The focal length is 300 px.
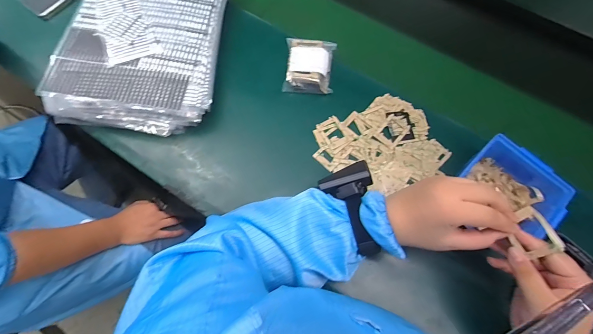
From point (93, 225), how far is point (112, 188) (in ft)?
1.78

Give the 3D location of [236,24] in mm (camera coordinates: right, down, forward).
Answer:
(-118, -278, 576)

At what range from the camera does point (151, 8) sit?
1.637 ft

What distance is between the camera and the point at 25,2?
22.40 inches

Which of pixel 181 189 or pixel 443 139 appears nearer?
pixel 181 189

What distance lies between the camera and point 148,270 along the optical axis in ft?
1.03

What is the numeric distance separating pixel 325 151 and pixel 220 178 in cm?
17.4

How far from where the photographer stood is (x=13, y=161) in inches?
24.29

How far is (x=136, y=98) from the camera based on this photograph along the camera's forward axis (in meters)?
0.45

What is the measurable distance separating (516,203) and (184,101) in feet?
1.67

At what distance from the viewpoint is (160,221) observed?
62.7 centimetres

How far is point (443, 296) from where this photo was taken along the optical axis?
40.3 centimetres

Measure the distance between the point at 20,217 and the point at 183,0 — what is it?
0.50 meters

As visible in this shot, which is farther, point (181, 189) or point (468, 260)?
point (181, 189)

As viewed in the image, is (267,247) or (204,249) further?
(267,247)

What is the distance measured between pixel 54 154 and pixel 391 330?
0.80m

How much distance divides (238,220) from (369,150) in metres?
0.24

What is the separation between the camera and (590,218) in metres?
0.43

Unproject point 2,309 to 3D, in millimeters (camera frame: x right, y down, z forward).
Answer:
(-514, 249, 517)

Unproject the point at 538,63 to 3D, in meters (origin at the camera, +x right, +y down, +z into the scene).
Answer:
(0.540, -0.231, 0.660)

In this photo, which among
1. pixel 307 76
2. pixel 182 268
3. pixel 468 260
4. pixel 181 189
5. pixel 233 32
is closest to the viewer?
pixel 182 268

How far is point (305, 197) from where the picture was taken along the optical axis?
0.36m

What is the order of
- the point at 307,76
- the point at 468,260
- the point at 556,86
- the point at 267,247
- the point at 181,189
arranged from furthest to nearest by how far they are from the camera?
the point at 556,86, the point at 307,76, the point at 181,189, the point at 468,260, the point at 267,247
